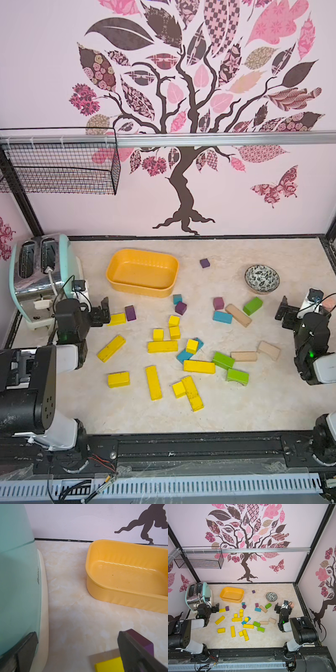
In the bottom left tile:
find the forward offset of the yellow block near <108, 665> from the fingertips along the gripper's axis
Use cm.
About 0.9 cm.

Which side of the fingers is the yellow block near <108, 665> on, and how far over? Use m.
Right by 0.046 m.

